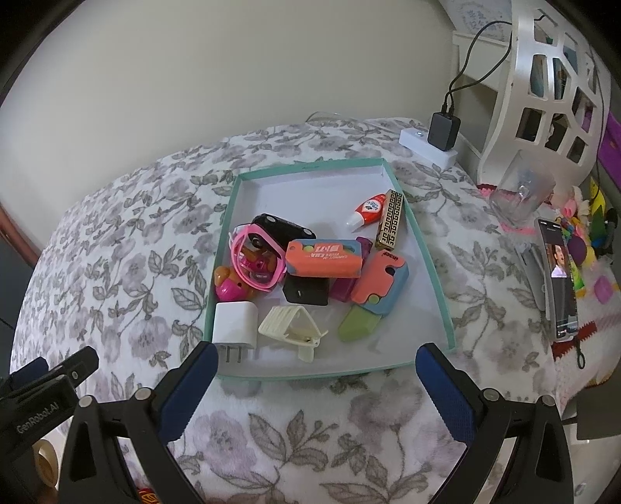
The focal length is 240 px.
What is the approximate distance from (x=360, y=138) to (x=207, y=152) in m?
0.348

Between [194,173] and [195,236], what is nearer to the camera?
[195,236]

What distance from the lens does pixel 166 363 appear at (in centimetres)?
22.4

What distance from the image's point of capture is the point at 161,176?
44.8 centimetres

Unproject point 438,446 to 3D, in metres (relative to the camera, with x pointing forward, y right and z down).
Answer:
(0.156, 0.116, 0.162)

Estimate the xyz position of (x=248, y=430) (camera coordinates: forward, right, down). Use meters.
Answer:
(0.183, -0.063, 0.148)

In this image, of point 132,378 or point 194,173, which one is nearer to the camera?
point 132,378

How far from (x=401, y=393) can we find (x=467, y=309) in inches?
4.70

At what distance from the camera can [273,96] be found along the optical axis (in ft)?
1.489

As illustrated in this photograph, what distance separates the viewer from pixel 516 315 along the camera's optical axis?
0.692 feet

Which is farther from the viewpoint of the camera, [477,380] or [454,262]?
[454,262]

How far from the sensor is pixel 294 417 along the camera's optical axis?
18.9 centimetres

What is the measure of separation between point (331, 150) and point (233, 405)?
0.432 meters

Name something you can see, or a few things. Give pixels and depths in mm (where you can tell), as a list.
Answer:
- phone (561,271)
- white plug adapter (235,324): 214 mm
- shallow teal-rimmed box (413,287): 244 mm
- clear cup (520,194)
- correction-fluid bottle (367,209): 283 mm
- black block (305,291): 227 mm

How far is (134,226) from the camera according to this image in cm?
36.4

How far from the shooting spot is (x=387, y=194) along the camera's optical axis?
28.4 centimetres

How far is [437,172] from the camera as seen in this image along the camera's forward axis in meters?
0.357

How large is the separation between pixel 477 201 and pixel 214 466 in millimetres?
502
